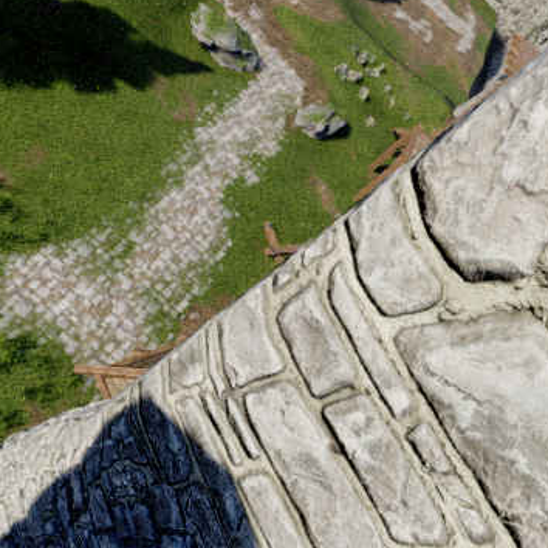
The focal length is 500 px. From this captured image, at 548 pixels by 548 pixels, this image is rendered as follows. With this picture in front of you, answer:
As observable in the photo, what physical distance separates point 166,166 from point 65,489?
48.0ft

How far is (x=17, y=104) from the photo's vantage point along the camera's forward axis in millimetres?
15595

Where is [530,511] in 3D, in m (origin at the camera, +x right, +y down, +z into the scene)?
(0.94, 0.90, 2.08)

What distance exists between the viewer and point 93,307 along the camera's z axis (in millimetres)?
13958

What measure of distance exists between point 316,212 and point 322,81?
396 inches

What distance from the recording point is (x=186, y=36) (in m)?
23.0

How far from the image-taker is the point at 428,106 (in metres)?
32.5

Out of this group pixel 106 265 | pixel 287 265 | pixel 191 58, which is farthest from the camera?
pixel 191 58

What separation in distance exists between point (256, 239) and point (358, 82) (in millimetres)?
15636

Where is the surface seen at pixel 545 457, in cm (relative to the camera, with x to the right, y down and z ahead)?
(96, 66, 199)

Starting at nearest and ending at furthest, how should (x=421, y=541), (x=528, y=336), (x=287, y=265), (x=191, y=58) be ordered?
(x=528, y=336) → (x=421, y=541) → (x=287, y=265) → (x=191, y=58)

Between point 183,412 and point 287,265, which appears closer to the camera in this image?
point 287,265

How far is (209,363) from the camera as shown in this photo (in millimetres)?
3353

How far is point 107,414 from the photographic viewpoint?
16.0 feet

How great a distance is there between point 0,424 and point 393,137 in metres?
25.6

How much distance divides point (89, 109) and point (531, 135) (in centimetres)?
1830

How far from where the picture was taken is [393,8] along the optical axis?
130ft

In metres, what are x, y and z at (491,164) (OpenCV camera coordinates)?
(0.76, -0.40, 1.92)

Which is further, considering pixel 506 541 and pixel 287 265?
pixel 287 265

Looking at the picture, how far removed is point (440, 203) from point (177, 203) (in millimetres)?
16460

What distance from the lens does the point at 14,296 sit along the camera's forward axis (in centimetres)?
1269

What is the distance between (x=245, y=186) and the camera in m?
20.4

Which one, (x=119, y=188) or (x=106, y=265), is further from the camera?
(x=119, y=188)
